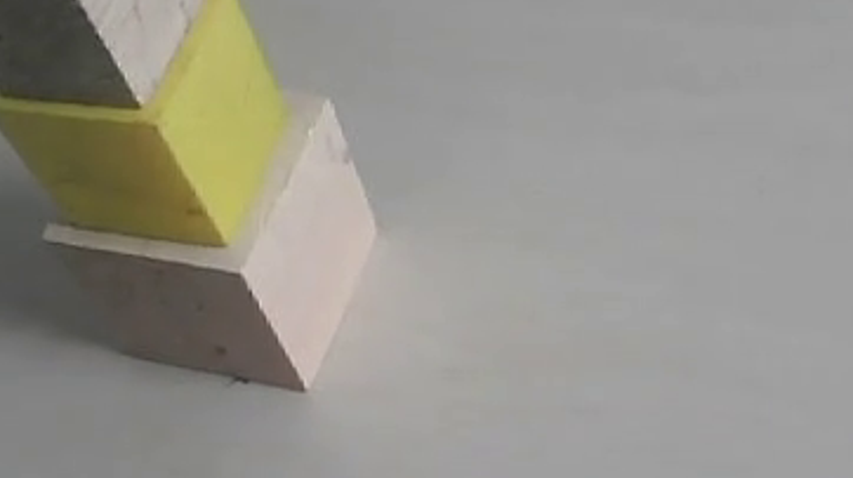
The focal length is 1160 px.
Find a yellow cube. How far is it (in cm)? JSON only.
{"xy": [170, 168], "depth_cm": 35.7}
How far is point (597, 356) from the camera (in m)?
0.44
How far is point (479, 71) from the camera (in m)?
0.53
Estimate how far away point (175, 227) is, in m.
0.39
